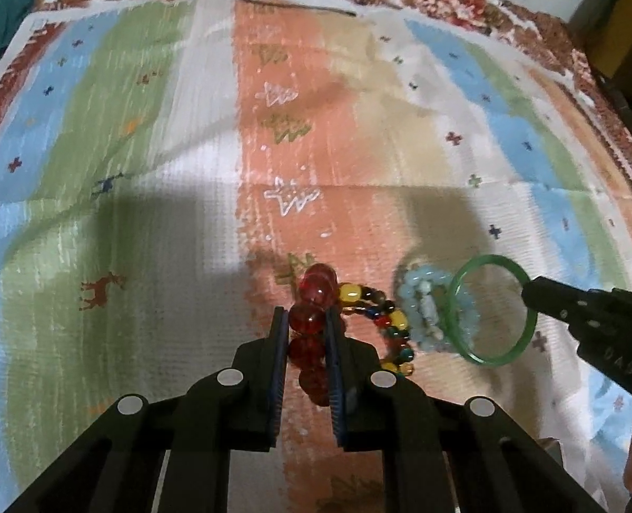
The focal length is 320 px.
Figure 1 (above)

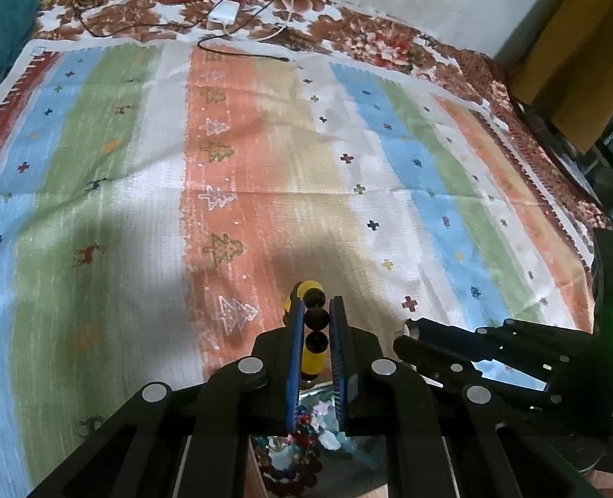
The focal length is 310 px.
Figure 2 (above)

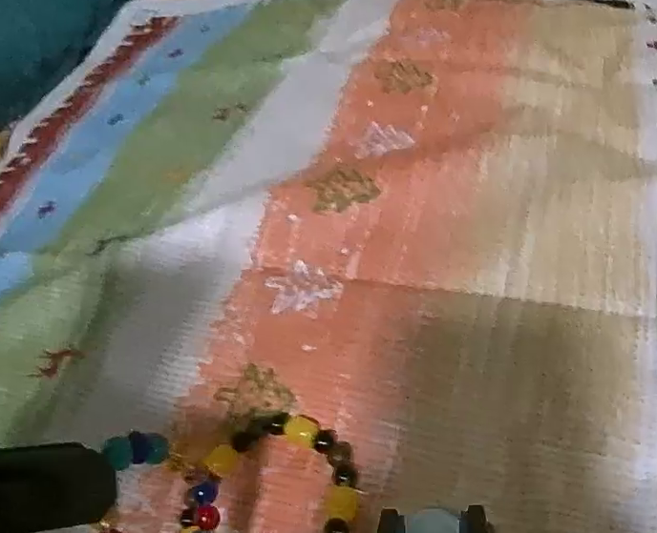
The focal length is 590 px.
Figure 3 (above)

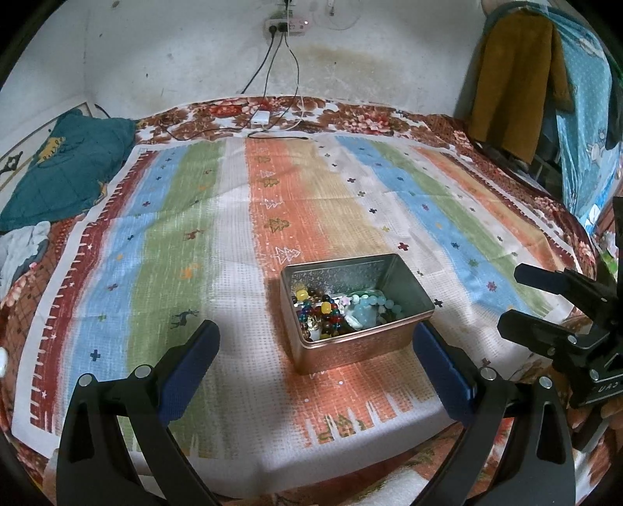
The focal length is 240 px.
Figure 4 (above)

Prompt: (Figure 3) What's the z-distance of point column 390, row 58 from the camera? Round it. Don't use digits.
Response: Eighteen inches

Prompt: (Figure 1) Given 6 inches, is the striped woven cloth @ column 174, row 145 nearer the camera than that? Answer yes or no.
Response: No

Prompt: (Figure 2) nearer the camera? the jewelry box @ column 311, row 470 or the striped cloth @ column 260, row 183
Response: The jewelry box

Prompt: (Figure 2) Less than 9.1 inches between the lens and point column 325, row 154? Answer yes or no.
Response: No

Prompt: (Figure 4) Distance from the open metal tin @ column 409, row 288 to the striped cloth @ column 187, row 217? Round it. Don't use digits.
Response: Fourteen inches

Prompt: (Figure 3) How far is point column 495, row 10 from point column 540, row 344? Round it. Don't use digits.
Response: Fourteen inches

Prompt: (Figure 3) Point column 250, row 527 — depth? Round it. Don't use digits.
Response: Nine inches

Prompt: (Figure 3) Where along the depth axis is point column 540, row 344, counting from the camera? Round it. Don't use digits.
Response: Ten inches

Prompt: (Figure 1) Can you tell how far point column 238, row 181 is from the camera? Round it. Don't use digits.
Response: Nine inches

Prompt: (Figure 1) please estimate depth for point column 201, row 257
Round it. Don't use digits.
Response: Eight inches

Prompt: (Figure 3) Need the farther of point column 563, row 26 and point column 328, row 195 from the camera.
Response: Point column 563, row 26

